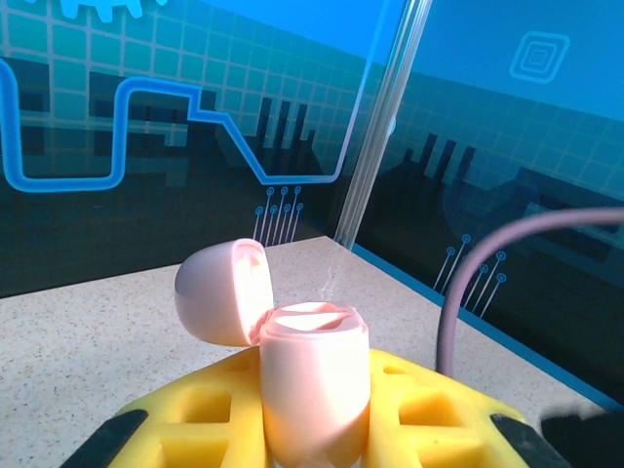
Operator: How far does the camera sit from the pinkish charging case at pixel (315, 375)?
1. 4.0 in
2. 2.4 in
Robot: 2. 2.4 in
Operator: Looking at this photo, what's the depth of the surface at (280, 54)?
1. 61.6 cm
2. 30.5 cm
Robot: 1. 61.6 cm
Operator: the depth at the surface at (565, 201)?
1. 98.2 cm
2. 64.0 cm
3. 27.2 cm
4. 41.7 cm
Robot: 2. 64.0 cm
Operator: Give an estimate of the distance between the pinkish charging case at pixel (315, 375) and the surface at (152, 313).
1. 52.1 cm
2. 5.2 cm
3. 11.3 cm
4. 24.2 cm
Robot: 1. 52.1 cm
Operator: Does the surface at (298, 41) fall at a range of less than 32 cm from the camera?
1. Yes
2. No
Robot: 2. No
